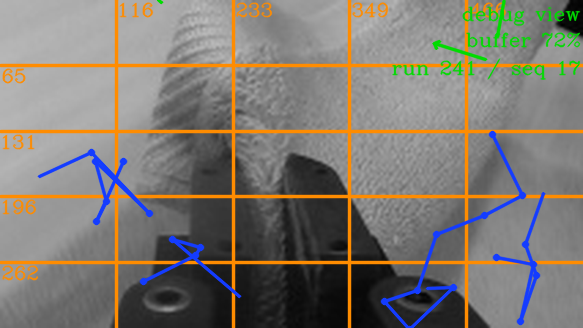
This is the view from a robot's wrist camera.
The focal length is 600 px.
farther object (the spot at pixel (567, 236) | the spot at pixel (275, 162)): The spot at pixel (567, 236)
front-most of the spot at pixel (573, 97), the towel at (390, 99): The towel at (390, 99)
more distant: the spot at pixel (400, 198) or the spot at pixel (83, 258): The spot at pixel (83, 258)
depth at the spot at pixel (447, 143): 7.5 inches
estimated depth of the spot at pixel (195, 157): 5.1 inches
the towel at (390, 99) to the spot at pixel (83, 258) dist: 5.6 inches
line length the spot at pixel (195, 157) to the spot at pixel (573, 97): 16.8 inches
